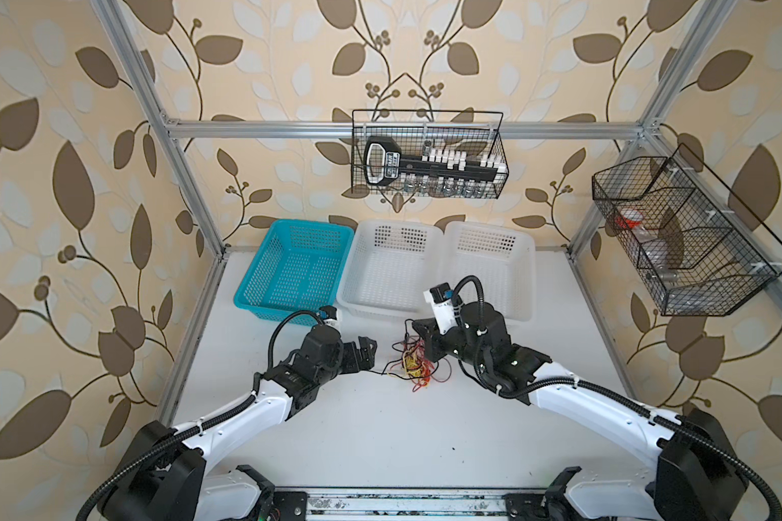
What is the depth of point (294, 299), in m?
1.102
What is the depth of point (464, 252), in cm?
119.3
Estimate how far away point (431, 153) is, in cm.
82.5
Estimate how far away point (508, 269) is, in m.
1.167
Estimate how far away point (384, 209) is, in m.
1.138
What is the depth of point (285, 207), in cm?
113.9
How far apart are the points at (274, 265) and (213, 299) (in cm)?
20.5
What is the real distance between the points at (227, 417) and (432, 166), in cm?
65.5
